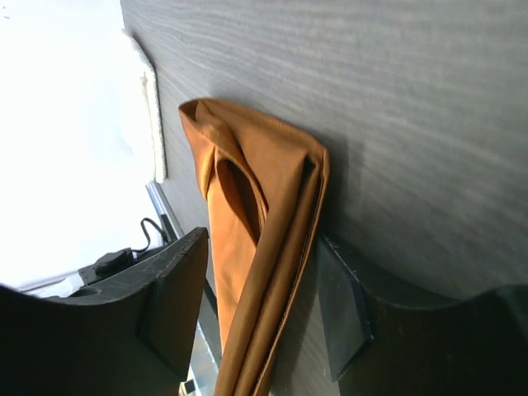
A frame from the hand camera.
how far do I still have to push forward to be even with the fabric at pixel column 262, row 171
0.024 m

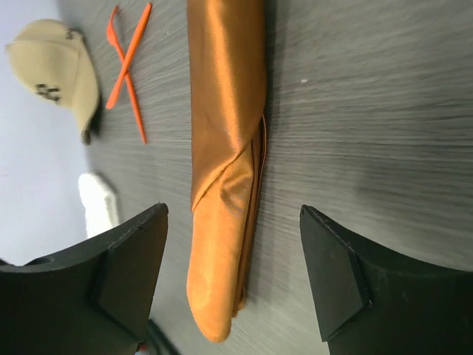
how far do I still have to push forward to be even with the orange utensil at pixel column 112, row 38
0.284 m

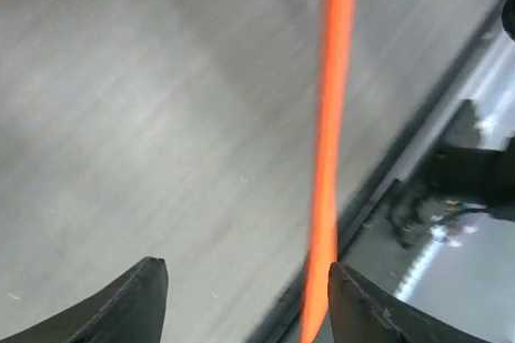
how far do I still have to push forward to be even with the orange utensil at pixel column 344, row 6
0.300 m

